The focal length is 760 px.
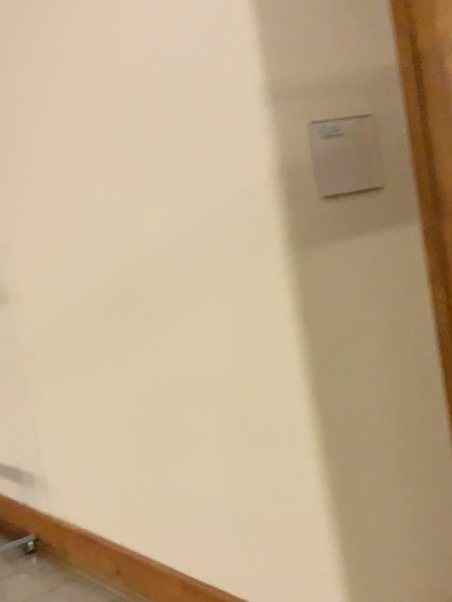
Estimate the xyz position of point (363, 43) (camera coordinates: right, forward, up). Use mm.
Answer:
(401, 2261, 751)

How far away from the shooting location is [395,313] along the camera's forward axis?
7.53 feet

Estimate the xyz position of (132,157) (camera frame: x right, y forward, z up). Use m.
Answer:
(-0.34, 2.73, 0.51)

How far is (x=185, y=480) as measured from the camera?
2826 millimetres

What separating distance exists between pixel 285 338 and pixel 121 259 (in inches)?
37.5

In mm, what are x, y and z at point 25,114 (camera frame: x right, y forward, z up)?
(-892, 3396, 830)

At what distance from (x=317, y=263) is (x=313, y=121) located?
1.32 ft

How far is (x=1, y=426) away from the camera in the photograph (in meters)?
4.43

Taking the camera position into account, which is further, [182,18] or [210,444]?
[210,444]

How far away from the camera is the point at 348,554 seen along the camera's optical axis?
221 cm

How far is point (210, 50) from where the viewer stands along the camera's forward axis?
2.27 metres

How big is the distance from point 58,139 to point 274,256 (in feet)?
4.64

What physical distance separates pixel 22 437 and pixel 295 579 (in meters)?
2.29

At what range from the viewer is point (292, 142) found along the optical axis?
2.16 m

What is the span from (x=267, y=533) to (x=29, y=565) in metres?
1.94

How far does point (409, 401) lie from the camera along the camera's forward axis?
231cm

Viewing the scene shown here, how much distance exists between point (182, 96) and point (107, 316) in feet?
3.40

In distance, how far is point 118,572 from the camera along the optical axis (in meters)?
3.38

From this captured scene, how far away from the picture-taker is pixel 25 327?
12.7 ft
